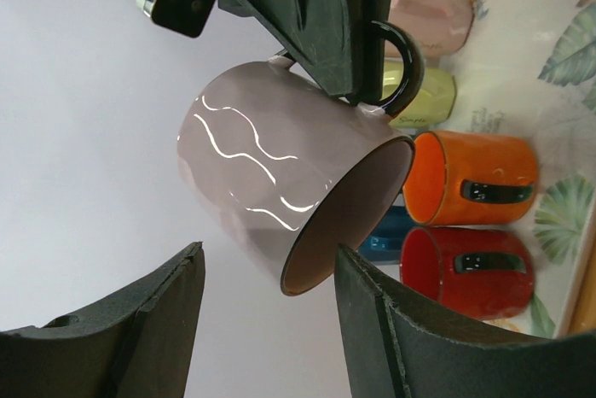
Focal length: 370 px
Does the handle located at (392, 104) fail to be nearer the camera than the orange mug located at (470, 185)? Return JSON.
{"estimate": "no"}
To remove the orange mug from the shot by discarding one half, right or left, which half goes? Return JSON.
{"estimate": "right"}
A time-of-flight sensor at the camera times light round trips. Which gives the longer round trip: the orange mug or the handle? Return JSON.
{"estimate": "the orange mug"}
